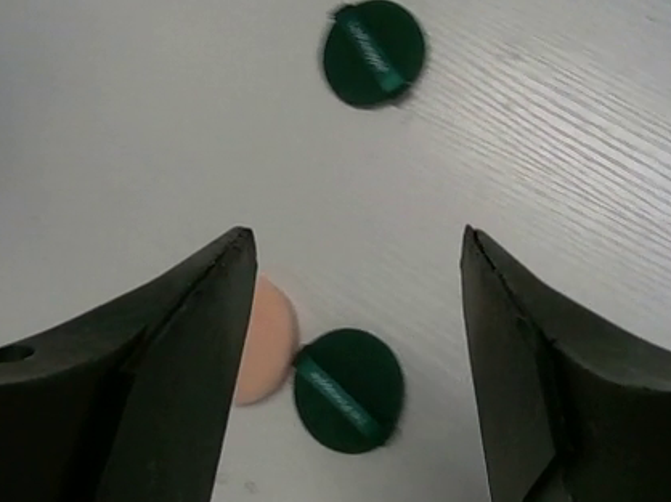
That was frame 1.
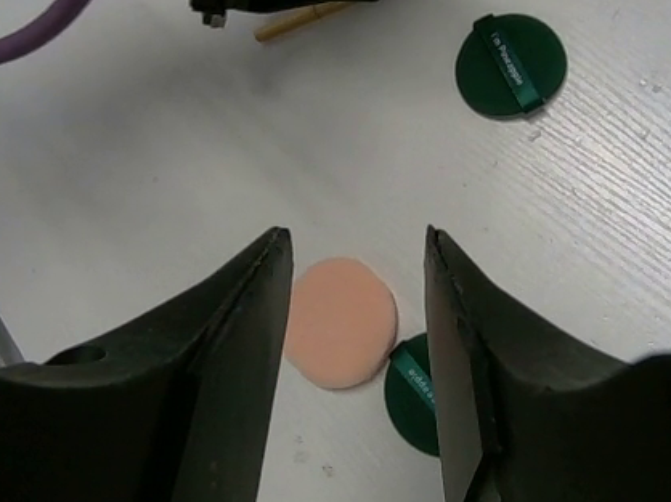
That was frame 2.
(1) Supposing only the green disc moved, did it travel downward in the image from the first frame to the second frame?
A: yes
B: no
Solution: B
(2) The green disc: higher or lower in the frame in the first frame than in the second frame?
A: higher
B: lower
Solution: B
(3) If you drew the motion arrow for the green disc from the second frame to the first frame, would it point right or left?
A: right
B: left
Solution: B
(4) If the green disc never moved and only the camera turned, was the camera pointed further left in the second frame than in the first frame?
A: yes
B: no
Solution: A
